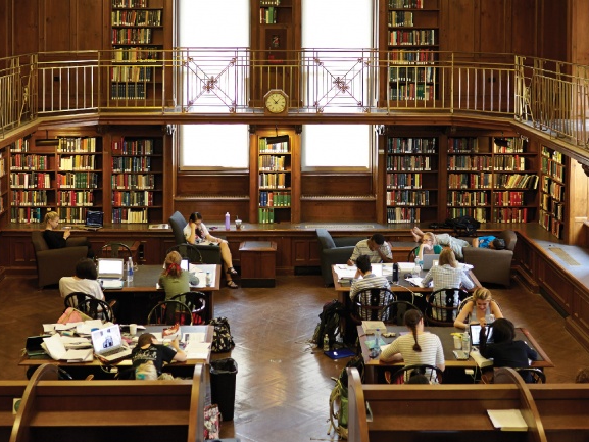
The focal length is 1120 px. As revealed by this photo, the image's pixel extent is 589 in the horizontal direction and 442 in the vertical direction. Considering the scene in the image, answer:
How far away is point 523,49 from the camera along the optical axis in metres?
15.4

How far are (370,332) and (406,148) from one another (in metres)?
6.17

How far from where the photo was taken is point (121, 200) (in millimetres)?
15242

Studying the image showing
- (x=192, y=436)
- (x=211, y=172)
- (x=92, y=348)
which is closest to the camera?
(x=192, y=436)

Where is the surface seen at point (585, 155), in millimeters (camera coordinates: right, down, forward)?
(2888, -649, 11201)

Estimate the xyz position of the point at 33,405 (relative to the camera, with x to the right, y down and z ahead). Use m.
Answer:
(-1.53, 1.08, 6.56)

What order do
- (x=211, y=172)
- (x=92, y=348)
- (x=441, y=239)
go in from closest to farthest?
(x=92, y=348), (x=441, y=239), (x=211, y=172)

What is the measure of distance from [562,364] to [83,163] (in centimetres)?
716

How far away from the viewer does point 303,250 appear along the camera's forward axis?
1476cm

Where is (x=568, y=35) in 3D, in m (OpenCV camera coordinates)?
(3.31, -2.25, 13.65)

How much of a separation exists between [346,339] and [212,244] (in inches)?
119

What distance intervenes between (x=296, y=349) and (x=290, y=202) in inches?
164

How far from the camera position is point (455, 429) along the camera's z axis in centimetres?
645

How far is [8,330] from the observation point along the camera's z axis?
12057 millimetres

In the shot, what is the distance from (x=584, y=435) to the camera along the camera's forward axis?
21.2 ft

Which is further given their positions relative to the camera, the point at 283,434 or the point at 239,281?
the point at 239,281

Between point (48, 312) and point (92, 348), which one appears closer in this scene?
point (92, 348)

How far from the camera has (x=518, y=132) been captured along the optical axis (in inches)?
540

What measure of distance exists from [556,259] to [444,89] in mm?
3389

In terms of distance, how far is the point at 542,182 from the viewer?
1493cm

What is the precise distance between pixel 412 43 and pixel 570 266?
430 cm

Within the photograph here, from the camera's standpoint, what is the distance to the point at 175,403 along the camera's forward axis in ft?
21.9

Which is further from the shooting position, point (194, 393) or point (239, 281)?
point (239, 281)
